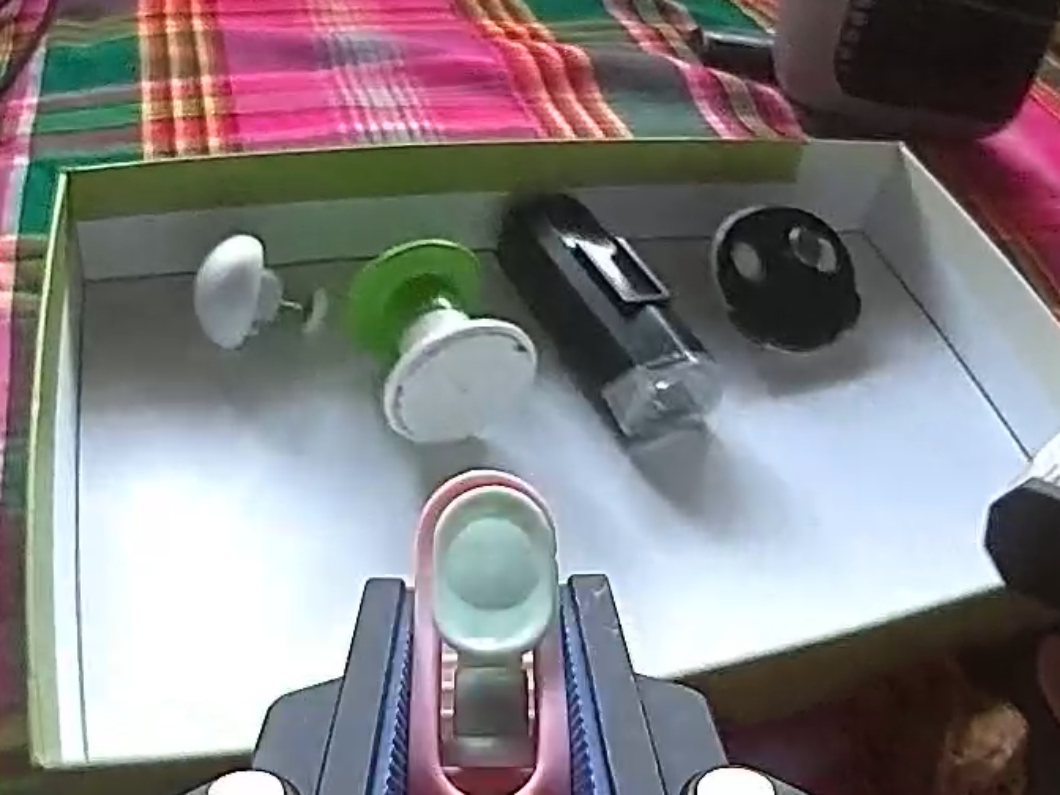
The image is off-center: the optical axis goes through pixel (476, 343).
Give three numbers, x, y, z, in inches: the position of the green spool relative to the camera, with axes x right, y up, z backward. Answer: [-0.4, 0.4, -8.0]
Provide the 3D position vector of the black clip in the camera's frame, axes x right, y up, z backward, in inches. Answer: [1.2, 0.4, -8.8]
